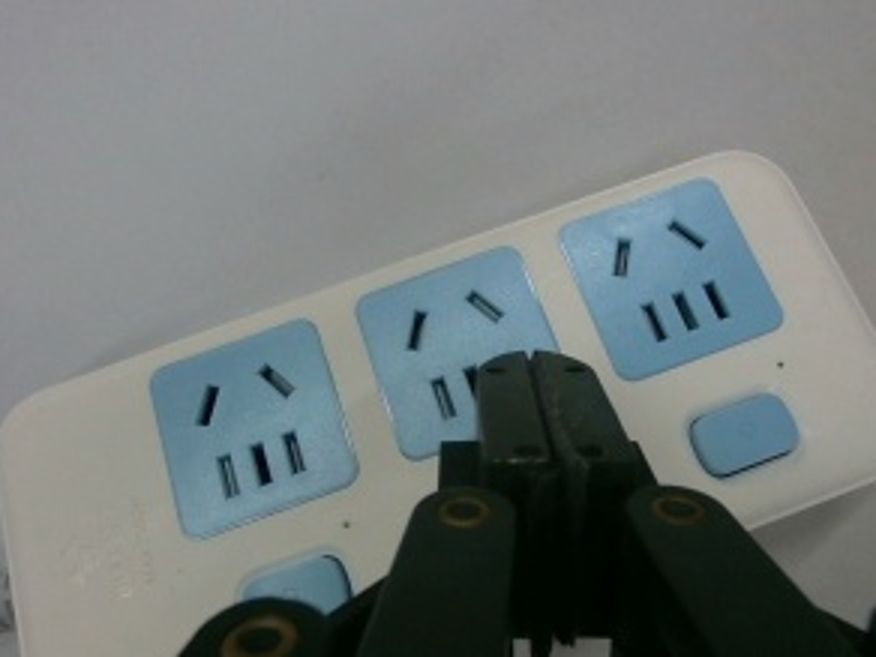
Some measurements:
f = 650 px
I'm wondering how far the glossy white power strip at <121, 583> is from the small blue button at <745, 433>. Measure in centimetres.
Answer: Around 11.5cm, point to point.
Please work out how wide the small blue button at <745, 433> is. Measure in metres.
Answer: 0.010m
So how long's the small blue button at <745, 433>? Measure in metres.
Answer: It's 0.018m long.
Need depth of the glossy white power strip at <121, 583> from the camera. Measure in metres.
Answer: Maybe 0.116m.
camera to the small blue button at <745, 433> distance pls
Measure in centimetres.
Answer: Roughly 11.6cm from the viewpoint.
